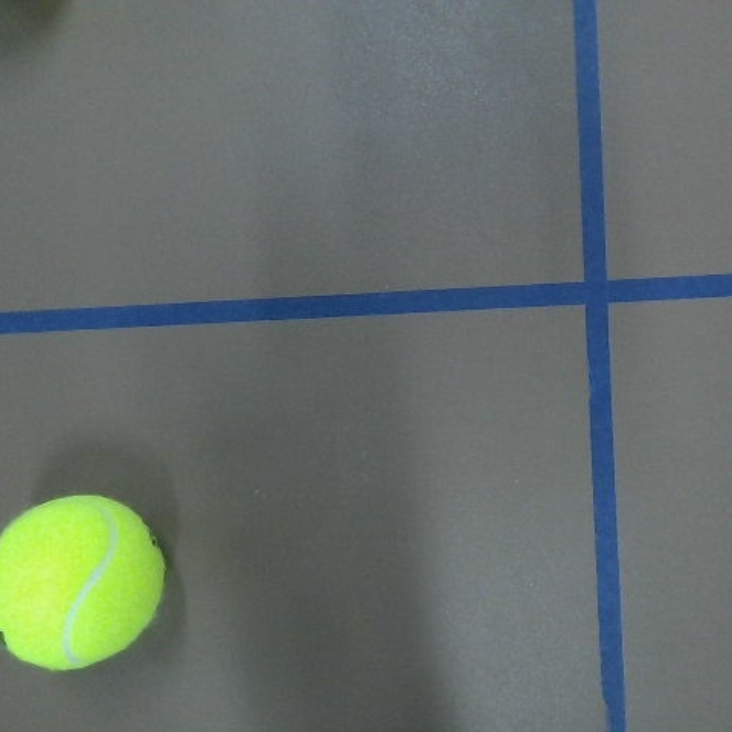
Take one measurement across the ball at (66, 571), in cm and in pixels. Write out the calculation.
True size ≈ 6.6 cm
Endpoints: (40, 505), (102, 660)
Apparent size = sqrt((102 - 40)^2 + (660 - 505)^2) = 167 px
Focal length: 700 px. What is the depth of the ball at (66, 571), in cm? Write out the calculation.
Distance = focal length * true size / apparent size = 700 * 6.6 / 167 = 27.7 cm
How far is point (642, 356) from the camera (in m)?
0.32
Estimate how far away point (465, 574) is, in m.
0.32
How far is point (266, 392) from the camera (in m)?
0.33
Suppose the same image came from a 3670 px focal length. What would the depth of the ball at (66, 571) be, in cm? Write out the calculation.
Distance = focal length * true size / apparent size = 3670 * 6.6 / 167 = 145.0 cm
